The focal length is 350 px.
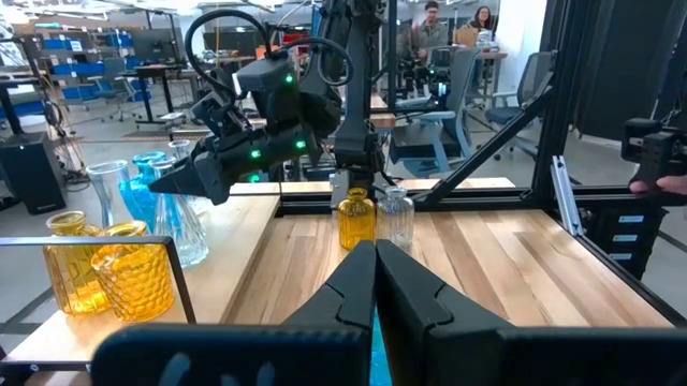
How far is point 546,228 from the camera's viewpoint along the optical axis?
0.62 meters

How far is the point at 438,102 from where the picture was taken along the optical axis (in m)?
1.82

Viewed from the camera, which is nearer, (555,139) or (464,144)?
(555,139)

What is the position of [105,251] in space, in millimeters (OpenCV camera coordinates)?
(-254, 59, 364)

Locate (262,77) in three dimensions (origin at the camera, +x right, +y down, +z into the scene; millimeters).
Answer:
(-93, -133, 389)

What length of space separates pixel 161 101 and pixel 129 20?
1.11m

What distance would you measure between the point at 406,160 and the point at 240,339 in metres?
2.17

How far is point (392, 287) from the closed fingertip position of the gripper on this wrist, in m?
0.03

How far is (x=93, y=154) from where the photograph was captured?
3728 mm

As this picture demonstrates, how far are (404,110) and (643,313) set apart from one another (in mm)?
1702

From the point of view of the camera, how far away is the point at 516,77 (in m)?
3.92

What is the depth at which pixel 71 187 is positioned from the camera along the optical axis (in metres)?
3.40

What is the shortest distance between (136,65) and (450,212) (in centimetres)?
550.4

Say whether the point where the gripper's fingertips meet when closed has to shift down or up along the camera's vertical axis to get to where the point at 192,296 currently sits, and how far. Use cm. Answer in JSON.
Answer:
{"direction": "down", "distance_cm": 10.2}

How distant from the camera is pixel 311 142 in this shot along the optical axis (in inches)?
17.79

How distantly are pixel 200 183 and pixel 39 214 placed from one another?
340.0cm

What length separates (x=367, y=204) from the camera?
22.67 inches

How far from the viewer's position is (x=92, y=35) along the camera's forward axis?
4625mm

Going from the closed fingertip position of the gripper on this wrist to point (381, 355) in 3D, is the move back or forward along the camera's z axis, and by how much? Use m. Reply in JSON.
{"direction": "forward", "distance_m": 0.192}

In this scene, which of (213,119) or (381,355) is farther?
(213,119)

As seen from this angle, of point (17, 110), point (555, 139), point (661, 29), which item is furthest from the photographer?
point (17, 110)

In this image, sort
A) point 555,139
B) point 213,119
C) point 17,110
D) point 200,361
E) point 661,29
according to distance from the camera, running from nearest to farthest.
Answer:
point 200,361 < point 213,119 < point 555,139 < point 661,29 < point 17,110

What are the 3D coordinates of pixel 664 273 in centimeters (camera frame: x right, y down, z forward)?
(162.6, 39.7, 175.1)

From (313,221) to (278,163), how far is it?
0.837ft

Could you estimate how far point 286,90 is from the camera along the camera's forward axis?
40.7 cm

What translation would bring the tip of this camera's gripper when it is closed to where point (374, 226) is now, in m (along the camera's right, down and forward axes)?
(0.037, 0.033, 0.475)

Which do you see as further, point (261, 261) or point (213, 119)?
point (261, 261)
